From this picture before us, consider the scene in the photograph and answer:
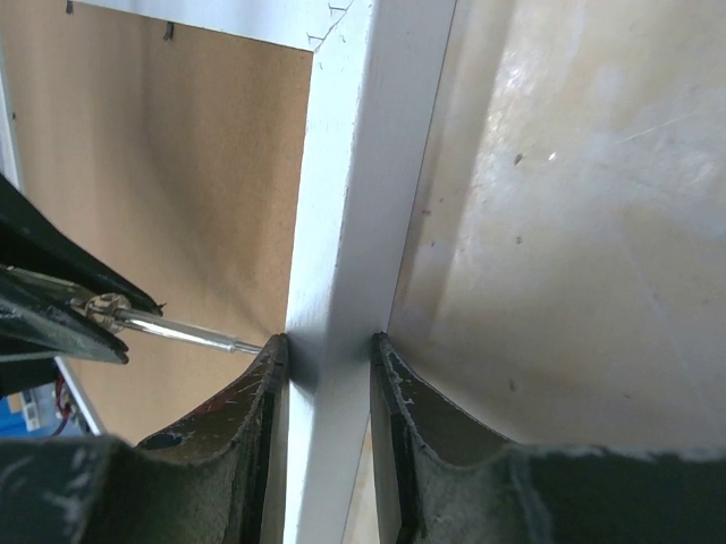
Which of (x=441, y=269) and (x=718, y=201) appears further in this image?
(x=441, y=269)

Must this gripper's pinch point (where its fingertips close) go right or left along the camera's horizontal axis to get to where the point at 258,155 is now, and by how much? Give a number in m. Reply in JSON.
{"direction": "left", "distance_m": 0.029}

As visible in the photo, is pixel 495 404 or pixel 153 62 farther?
pixel 153 62

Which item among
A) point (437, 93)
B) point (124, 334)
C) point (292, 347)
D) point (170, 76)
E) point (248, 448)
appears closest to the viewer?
point (248, 448)

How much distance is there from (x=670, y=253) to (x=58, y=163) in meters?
0.409

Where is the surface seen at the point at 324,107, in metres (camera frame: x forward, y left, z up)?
(0.128, 0.010, 0.043)

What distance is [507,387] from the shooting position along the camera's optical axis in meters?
0.122

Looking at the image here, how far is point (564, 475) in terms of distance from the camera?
33 mm

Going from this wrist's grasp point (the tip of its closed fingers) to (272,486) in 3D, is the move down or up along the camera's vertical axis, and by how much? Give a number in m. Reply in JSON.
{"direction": "down", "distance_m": 0.019}

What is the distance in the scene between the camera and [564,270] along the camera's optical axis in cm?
10.6

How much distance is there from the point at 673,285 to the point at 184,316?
0.213 metres

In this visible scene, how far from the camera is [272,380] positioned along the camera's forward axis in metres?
0.104

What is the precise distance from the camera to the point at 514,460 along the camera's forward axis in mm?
37

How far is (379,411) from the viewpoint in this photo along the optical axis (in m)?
0.116

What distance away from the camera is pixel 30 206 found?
0.168 meters

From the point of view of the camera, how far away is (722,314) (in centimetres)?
8.6

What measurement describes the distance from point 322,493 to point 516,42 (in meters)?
0.148

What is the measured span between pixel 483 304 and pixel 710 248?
49mm

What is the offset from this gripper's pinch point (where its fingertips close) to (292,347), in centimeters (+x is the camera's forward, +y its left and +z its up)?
(0.1, 1.3, -0.2)

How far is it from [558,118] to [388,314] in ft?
0.233

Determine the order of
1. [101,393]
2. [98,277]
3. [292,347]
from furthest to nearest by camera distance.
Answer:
[101,393], [98,277], [292,347]

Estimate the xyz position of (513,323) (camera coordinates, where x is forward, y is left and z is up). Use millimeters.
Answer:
(117, -36, -12)

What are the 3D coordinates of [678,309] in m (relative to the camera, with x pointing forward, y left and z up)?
(0.091, -0.058, -0.007)

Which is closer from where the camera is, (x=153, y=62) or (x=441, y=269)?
(x=441, y=269)

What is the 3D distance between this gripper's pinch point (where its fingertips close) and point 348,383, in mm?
14

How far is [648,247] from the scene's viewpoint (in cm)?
9.3

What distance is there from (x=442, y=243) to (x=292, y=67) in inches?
2.96
